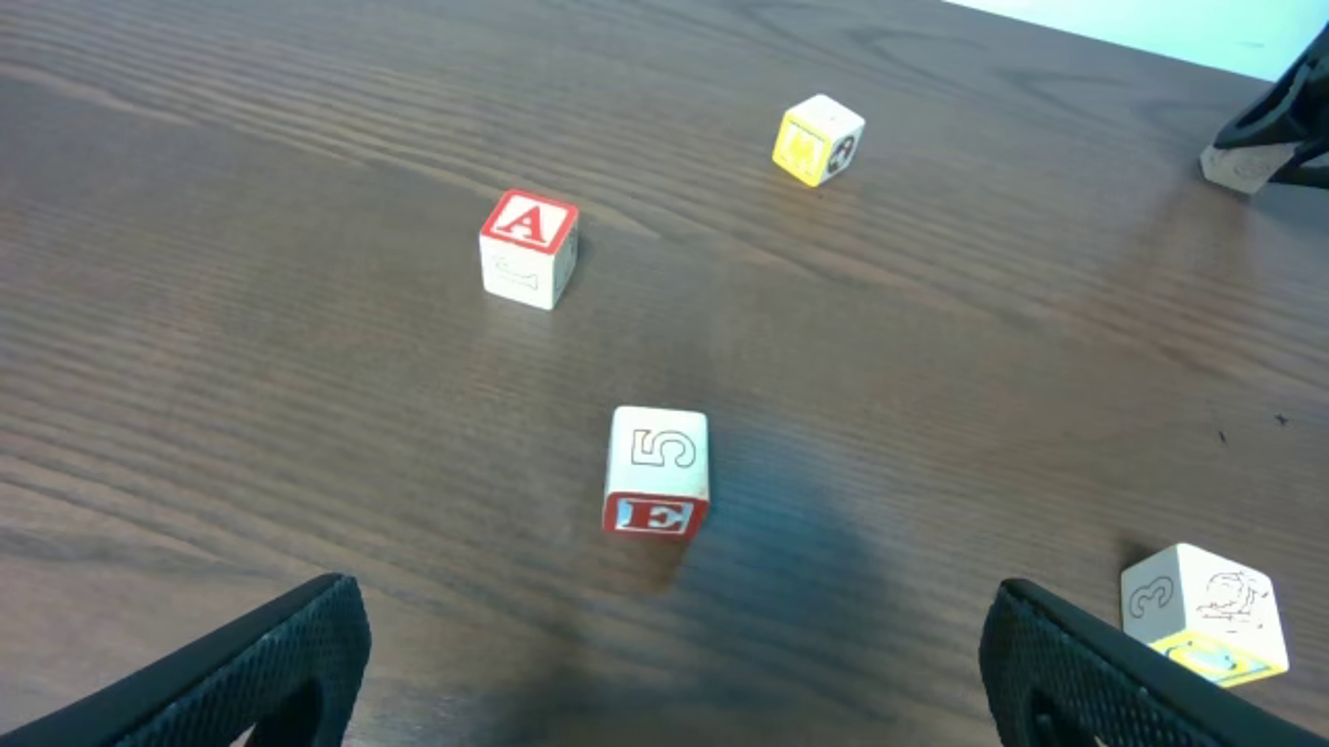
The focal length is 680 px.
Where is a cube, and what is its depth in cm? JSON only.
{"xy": [657, 480], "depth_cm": 19.8}
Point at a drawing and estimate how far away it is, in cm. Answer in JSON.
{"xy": [1155, 590], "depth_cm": 21.7}
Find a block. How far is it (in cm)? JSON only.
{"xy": [1197, 600], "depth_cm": 20.4}
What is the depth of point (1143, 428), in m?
0.283
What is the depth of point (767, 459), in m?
0.245
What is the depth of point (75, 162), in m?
0.281
